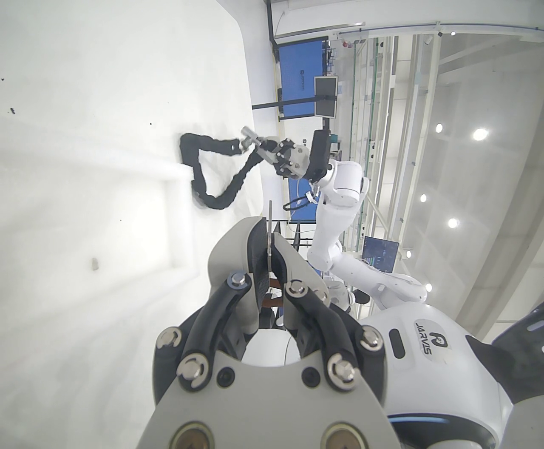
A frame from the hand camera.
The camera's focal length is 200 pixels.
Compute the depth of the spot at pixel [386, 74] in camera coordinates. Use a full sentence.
The spot at pixel [386, 74] sits 394.3 cm from the camera.

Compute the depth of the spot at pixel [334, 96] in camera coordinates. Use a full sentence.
The spot at pixel [334, 96] sits 204.7 cm from the camera.

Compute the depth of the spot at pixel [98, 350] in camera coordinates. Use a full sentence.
The spot at pixel [98, 350] sits 20.1 cm from the camera.

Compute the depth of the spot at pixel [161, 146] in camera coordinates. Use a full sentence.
The spot at pixel [161, 146] sits 29.5 cm from the camera.

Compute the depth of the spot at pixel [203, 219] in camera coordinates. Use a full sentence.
The spot at pixel [203, 219] sits 41.4 cm from the camera.

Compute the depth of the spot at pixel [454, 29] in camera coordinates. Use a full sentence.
The spot at pixel [454, 29] sits 257.5 cm from the camera.

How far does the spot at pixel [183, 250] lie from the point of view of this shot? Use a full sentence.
Seen from the camera, the spot at pixel [183, 250] lies at a depth of 28.6 cm.

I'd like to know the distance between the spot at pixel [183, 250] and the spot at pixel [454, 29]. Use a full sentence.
The actual distance between the spot at pixel [183, 250] and the spot at pixel [454, 29] is close to 478.8 cm.

